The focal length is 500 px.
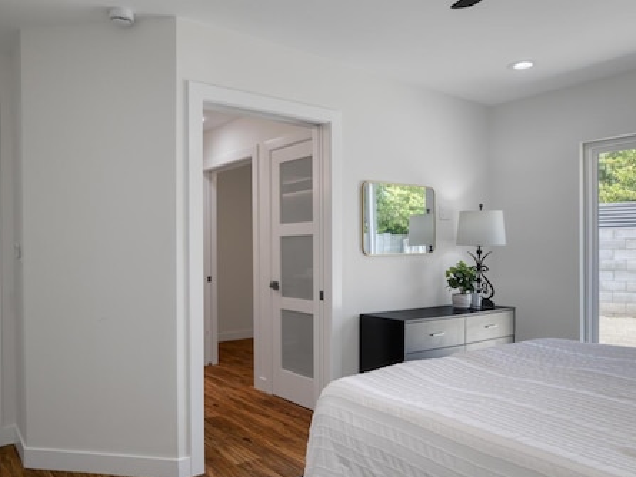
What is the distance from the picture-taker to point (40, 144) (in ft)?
8.78

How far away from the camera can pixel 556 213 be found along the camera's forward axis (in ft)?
13.4

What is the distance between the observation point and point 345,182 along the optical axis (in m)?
3.53

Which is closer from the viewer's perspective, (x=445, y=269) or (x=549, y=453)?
(x=549, y=453)

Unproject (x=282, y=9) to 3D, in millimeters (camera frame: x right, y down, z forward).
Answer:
(-190, -1194, 2664)

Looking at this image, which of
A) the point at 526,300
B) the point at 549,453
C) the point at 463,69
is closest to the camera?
the point at 549,453

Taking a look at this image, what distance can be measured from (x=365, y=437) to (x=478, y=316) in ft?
7.78

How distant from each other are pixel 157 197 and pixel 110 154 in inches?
13.8

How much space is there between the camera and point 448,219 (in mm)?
4180

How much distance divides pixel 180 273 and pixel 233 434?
1255 millimetres

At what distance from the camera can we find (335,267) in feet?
11.3

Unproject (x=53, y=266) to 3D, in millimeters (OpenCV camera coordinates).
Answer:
(-1445, 153, 2672)

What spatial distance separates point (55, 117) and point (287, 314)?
2.17m

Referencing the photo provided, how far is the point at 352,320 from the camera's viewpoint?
3.52 metres

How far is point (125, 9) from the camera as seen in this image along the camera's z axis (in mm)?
2566

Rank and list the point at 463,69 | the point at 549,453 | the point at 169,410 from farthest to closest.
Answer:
the point at 463,69 > the point at 169,410 > the point at 549,453

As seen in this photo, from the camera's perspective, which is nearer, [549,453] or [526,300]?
[549,453]

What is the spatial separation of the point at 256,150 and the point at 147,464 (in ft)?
8.67

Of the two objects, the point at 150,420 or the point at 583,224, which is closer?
the point at 150,420

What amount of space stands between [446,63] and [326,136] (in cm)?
95

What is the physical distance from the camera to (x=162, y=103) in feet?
8.84

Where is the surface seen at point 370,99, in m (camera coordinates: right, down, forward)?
(0.38, -1.00, 3.68)

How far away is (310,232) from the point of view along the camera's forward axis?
370 centimetres
